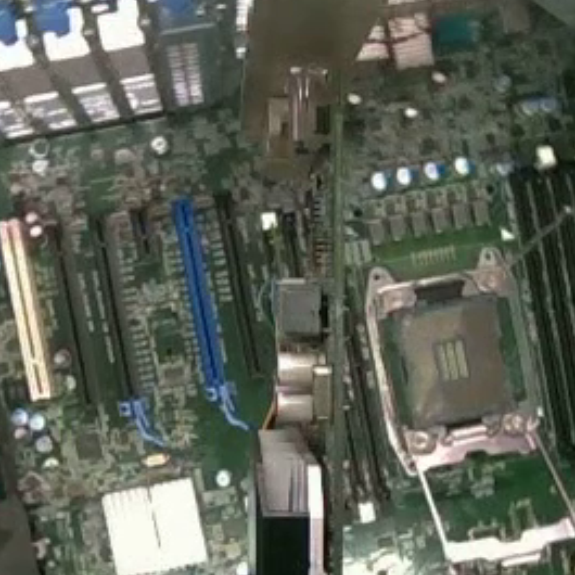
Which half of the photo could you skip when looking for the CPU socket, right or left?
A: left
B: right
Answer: A
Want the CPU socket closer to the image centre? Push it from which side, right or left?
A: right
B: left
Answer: A
